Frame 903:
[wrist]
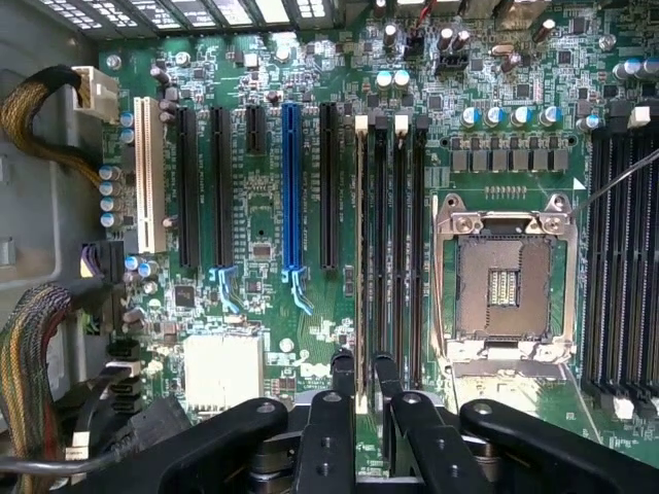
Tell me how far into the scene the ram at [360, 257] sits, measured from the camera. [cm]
approx. 22.6 cm

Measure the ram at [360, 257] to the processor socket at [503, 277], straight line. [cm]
approx. 7.9 cm

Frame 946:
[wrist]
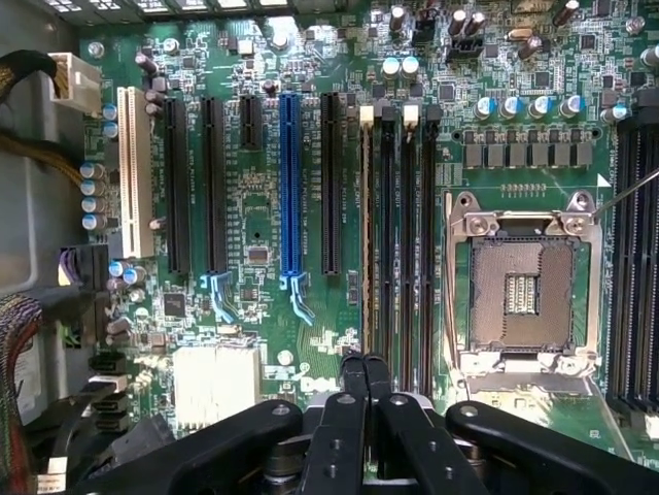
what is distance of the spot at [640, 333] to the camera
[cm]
approx. 19.7 cm

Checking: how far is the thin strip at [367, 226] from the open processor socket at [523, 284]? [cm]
approx. 8.4 cm

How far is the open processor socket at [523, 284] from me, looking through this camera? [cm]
approx. 20.4 cm

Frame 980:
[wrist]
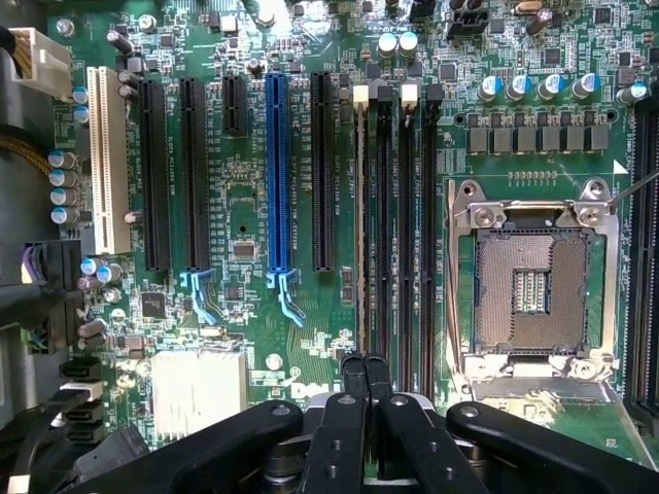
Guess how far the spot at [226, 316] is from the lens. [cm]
approx. 20.1 cm

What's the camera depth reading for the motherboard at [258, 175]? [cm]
approx. 19.5 cm

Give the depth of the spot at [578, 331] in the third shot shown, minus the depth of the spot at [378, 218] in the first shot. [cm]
-3.8 cm

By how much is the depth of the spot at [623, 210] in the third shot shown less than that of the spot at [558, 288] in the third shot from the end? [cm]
3.9 cm

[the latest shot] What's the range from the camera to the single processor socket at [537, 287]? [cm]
approx. 18.7 cm

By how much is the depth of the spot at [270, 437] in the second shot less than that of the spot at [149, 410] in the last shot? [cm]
11.4 cm

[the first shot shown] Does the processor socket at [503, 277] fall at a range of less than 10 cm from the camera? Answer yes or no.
no

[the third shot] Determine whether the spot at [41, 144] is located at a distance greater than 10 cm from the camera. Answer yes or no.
yes

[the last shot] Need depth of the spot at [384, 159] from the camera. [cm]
approx. 18.7 cm

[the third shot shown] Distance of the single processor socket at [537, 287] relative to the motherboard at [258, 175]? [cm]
approx. 14.1 cm

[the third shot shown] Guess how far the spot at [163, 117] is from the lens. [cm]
approx. 19.6 cm

